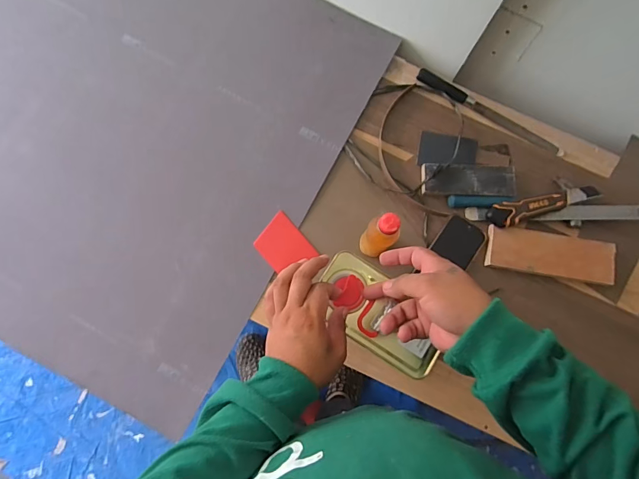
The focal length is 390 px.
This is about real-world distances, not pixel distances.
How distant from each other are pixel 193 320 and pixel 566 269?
27.33 inches

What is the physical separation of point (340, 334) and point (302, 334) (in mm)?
59

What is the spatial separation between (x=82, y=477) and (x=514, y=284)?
1341 mm

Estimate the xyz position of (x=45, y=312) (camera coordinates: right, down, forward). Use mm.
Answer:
(-505, 135, 715)

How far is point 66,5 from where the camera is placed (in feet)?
2.626

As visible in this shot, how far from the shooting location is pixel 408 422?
0.350 m

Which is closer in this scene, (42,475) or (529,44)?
(529,44)

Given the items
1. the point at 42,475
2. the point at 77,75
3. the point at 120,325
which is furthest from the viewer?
the point at 42,475

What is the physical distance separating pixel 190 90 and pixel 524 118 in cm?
68.3

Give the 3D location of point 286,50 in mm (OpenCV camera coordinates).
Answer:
(-70, -393, 809)

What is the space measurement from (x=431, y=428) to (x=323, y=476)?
0.116 metres

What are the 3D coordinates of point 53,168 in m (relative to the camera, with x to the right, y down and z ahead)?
(-0.510, -0.136, 0.744)

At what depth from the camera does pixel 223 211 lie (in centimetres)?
74.1

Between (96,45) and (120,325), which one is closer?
(120,325)

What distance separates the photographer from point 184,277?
722 mm

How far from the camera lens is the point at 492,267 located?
724 millimetres

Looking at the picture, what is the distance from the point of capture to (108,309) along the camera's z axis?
28.02 inches

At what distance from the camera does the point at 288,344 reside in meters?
0.402

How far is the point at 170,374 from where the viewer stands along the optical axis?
2.273 feet

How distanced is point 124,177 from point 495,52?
778 mm

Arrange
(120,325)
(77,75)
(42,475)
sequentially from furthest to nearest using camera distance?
(42,475) → (77,75) → (120,325)

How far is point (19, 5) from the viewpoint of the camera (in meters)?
0.795
